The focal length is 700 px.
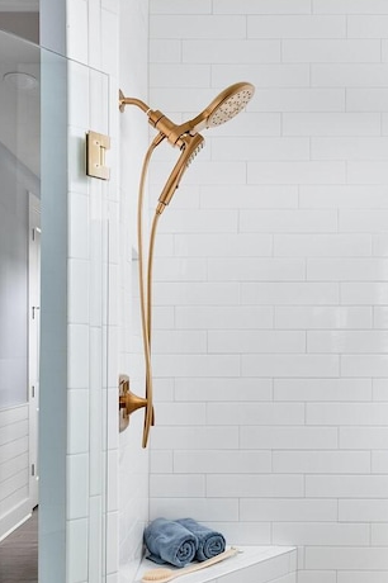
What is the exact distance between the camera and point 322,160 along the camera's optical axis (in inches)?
109

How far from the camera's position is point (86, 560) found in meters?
1.46

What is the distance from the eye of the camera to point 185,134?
2172 millimetres

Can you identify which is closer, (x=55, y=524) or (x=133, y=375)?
(x=55, y=524)

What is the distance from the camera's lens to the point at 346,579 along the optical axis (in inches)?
102

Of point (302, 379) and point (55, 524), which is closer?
point (55, 524)

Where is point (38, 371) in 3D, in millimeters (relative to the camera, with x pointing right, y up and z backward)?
(-313, -166, -1455)

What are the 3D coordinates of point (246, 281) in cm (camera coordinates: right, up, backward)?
(21, 3, -276)

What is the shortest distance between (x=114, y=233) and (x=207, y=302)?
3.89 feet

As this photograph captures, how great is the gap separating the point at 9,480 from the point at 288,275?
5.19 ft

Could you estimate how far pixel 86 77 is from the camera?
5.07ft

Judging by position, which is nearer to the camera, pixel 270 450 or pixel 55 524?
pixel 55 524

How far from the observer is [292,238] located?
2760mm

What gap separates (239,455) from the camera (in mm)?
2699

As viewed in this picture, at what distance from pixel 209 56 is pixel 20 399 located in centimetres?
185

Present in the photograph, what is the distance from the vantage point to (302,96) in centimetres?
281

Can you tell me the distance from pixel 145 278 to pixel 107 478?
125cm

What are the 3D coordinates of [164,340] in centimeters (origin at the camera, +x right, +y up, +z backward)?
(-11, -19, -275)

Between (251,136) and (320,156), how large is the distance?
279 mm

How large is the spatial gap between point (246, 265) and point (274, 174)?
373mm

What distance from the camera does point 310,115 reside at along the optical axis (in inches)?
110
